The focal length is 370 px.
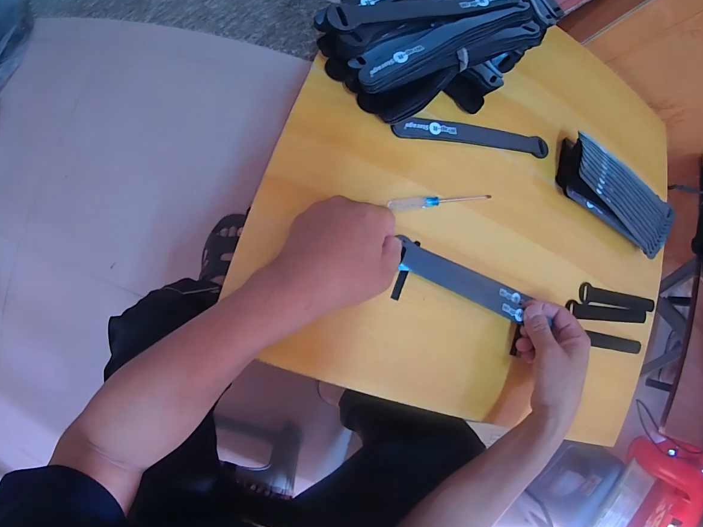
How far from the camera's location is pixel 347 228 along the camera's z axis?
0.276 meters

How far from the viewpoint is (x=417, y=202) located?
14.31 inches

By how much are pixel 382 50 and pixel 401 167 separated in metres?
0.119

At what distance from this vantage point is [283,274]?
264 millimetres

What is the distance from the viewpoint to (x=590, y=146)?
366 mm

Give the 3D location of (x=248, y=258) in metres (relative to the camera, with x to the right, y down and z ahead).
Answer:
(-0.094, -0.006, 0.332)

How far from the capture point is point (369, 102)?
349 mm

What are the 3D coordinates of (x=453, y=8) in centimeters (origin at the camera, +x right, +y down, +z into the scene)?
(10.0, -24.3, 28.1)

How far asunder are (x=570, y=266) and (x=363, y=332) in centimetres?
27.2

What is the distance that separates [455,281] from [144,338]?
0.315 meters

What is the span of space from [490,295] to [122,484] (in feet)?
1.305

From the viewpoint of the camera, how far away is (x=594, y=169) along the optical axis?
0.362m

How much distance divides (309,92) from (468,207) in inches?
7.95

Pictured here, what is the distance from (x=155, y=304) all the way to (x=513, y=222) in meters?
0.402

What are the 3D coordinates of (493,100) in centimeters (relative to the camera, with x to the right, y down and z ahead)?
(17.5, -20.1, 40.0)

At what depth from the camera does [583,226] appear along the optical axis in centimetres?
40.9

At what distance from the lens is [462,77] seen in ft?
1.176

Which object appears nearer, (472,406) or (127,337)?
(127,337)

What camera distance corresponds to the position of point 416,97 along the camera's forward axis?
1.118 feet
